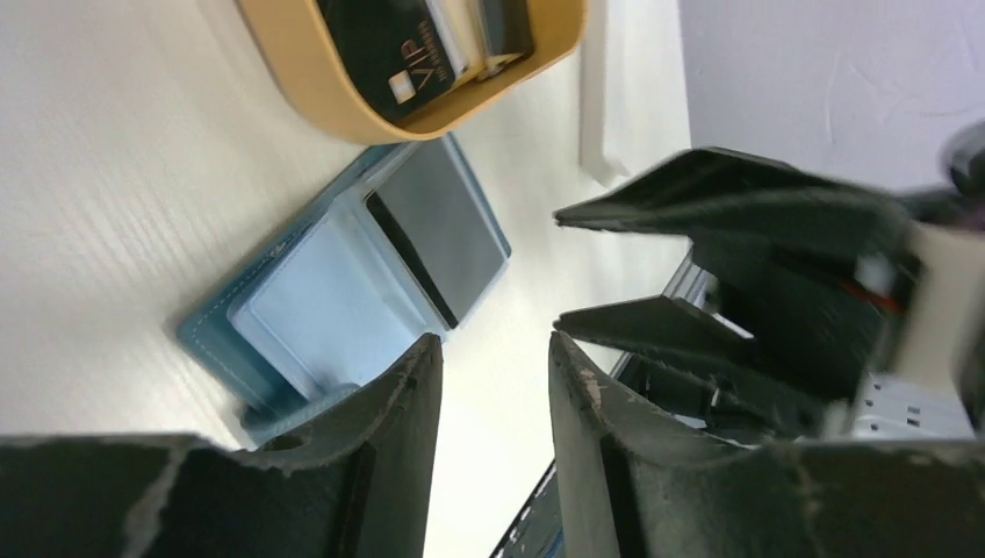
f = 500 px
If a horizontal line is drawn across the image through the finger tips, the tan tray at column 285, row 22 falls above it.
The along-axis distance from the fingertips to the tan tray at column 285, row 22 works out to 9 centimetres.
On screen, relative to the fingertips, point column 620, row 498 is lower.
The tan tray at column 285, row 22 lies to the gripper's left.
